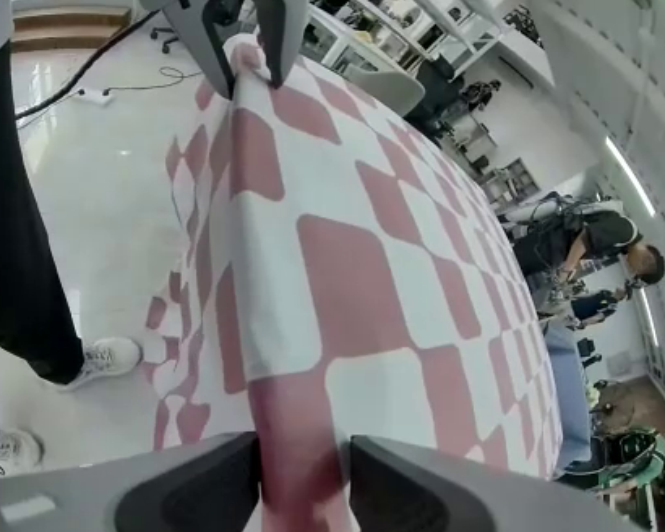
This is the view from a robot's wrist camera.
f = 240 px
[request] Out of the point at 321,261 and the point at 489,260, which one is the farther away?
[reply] point at 489,260
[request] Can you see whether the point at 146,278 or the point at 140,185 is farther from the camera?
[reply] point at 140,185
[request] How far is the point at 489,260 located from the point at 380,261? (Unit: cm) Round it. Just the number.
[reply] 30
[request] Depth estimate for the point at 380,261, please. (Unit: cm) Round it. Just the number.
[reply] 17
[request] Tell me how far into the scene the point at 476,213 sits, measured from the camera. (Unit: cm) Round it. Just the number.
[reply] 45
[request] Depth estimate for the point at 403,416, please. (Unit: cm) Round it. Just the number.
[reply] 12
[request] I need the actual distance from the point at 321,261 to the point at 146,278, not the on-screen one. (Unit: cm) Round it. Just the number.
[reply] 89
